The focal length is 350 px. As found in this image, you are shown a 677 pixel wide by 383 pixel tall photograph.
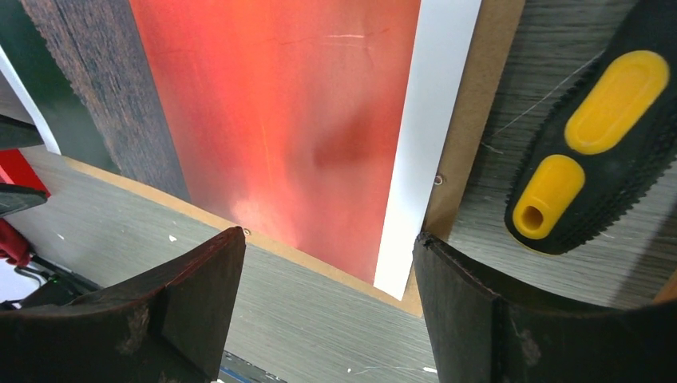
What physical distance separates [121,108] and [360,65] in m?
0.162

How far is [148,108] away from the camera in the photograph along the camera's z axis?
0.195 meters

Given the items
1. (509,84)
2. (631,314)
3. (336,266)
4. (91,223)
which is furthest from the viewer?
(91,223)

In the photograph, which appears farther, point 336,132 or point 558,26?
point 336,132

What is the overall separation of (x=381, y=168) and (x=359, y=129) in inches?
0.73

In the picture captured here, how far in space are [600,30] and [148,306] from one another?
0.427 ft

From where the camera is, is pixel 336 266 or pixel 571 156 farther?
pixel 336 266

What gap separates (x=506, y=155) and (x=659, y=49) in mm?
52

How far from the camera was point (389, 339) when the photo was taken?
228 mm

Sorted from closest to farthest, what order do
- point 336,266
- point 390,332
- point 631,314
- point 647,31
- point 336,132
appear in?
point 631,314 → point 647,31 → point 336,132 → point 336,266 → point 390,332

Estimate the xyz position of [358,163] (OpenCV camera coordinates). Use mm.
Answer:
(10, -14, 147)

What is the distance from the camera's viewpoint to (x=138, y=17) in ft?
0.511

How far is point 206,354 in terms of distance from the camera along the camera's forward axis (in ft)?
0.352

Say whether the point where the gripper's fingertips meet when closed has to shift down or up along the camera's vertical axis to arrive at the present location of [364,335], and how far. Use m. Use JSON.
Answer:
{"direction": "down", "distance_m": 0.079}

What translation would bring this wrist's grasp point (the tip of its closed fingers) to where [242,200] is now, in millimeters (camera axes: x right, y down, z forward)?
(-51, -15, 55)

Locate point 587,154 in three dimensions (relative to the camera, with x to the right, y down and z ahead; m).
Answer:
(0.062, -0.010, 0.084)

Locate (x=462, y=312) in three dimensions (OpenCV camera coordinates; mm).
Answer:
(35, 31, 93)

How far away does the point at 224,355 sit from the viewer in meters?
0.428

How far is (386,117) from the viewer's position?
5.04 inches

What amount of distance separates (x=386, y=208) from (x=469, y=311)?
2.76 inches

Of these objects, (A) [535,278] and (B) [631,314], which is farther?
(A) [535,278]

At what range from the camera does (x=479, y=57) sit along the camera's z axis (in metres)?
0.102

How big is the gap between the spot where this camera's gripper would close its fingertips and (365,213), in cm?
2.4

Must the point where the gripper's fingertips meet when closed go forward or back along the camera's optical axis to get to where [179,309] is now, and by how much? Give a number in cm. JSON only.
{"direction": "back", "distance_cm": 6.1}

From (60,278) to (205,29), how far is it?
61.5cm

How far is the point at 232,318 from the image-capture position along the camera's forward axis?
0.339m

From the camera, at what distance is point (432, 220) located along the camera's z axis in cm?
14.6
